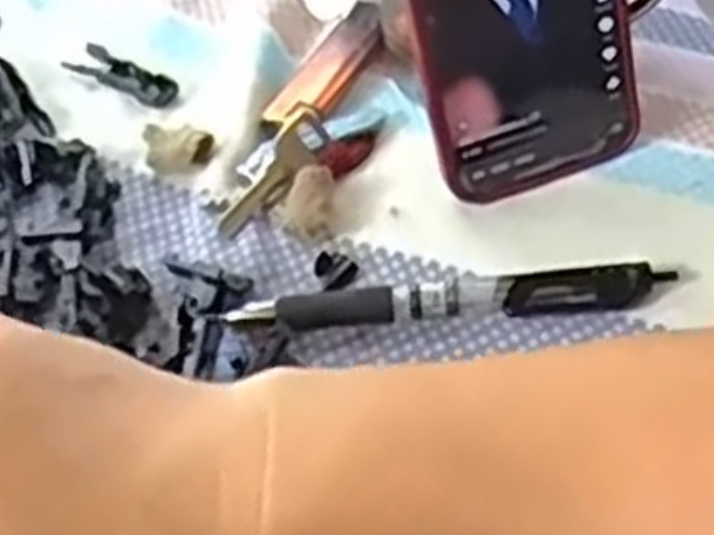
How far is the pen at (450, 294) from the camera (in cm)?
39.7
